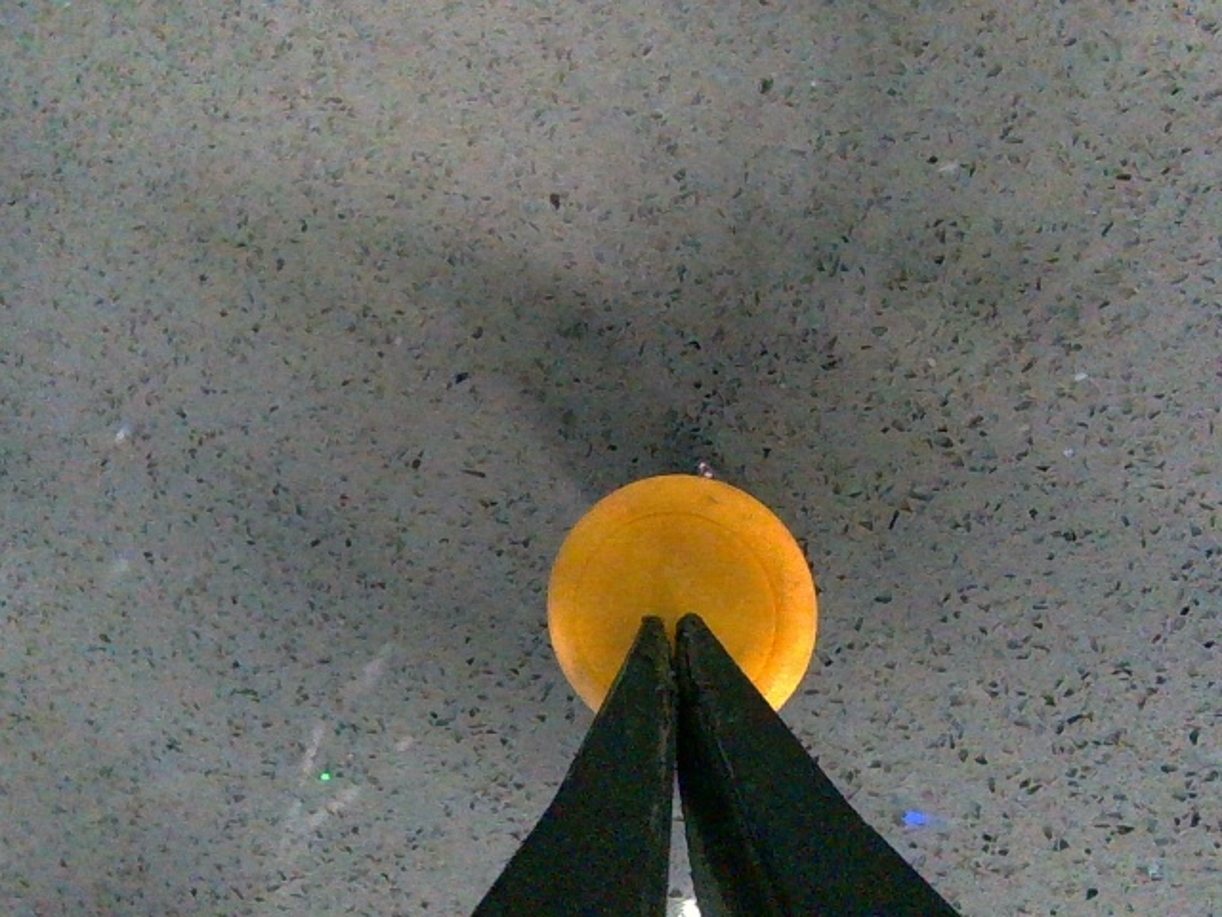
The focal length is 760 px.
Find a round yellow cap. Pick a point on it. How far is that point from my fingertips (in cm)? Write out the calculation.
Where the fingertips would meet: pixel (671, 638), depth ≈ 10.0 cm
Round yellow cap: pixel (680, 553), depth ≈ 10.4 cm
Ahead = object depth - fingertip depth = 10.4 - 10.0 = 0.4 cm
Right of the fingertips ≈ 0.2 cm
Down from the fingertips ≈ -1.1 cm
Straight-line distance = √(ahead² + right² + down²) = √(0.4² + 0.2² + (-1.1)²) = 1.2 cm
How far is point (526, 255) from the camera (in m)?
0.190
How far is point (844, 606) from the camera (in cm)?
16.9
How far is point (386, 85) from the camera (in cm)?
20.1
